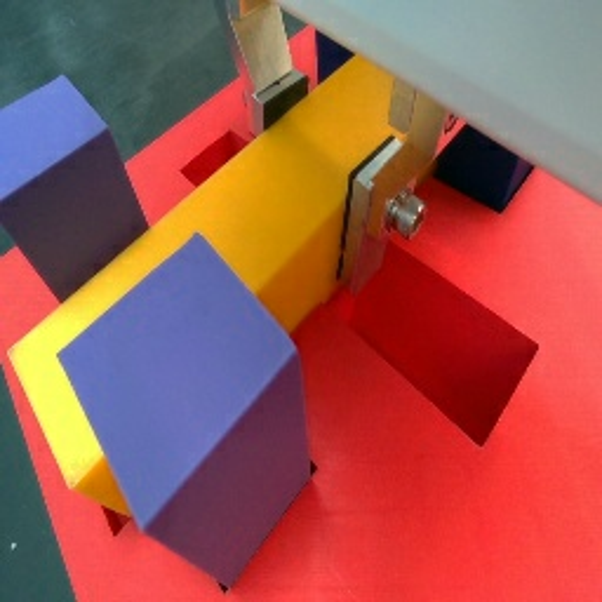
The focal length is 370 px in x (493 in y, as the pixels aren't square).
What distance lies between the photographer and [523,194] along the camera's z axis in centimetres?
14.4

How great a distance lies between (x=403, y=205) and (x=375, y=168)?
1.1cm

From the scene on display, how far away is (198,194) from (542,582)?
0.391ft

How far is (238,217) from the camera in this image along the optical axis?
0.110 m

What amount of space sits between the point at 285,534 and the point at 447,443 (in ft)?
0.159

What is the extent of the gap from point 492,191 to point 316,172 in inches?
2.81

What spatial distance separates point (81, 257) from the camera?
11.0 cm

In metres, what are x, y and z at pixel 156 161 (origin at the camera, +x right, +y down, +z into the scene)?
(-0.074, -0.058, 0.198)

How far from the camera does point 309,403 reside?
0.378ft

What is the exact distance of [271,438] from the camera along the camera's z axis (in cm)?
6.9

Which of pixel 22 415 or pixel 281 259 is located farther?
pixel 22 415

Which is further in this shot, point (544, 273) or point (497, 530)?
point (544, 273)

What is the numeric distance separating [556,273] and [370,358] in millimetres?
68

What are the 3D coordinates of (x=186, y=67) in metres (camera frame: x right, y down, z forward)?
(-0.092, -0.153, 0.314)

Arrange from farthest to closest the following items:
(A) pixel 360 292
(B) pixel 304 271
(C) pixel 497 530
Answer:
1. (A) pixel 360 292
2. (B) pixel 304 271
3. (C) pixel 497 530

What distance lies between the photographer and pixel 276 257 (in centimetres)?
10.2

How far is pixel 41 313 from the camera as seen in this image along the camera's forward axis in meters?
0.154

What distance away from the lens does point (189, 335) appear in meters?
0.065

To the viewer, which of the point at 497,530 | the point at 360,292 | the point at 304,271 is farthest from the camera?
the point at 360,292

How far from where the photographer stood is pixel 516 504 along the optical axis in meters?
0.093

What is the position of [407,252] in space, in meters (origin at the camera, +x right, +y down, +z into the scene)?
(0.043, -0.014, 0.139)

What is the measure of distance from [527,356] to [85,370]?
0.125 meters

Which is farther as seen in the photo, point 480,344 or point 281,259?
point 480,344
